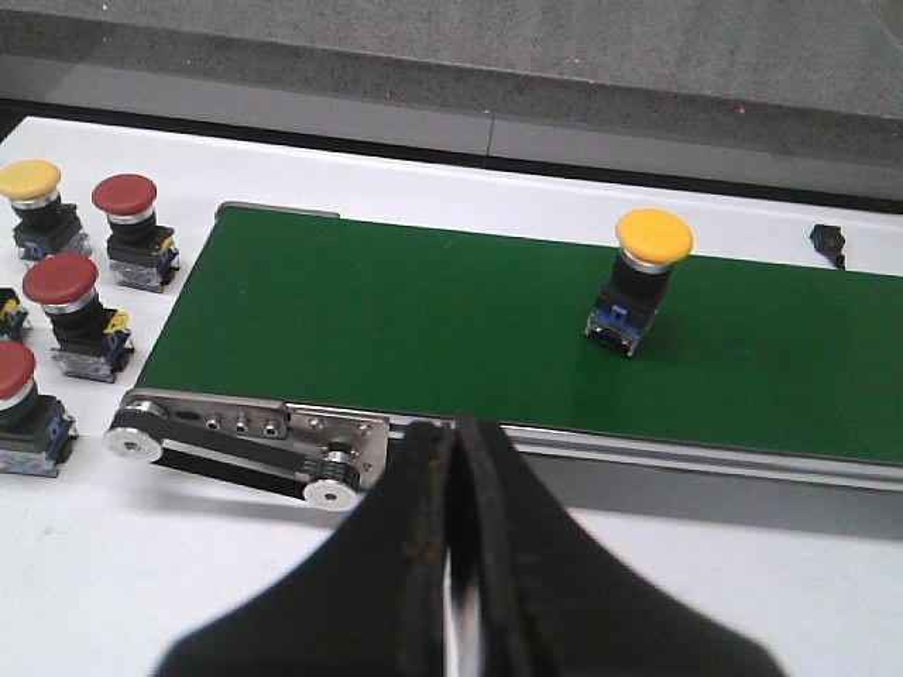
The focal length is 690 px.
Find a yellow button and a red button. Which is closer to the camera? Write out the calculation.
Yellow button: at (656, 236), depth: about 33.9 cm
Red button: at (123, 193), depth: about 43.4 cm
Depths: 33.9 < 43.4
Answer: yellow button
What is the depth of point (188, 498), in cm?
37.5
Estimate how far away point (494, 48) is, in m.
0.57
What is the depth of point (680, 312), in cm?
41.0
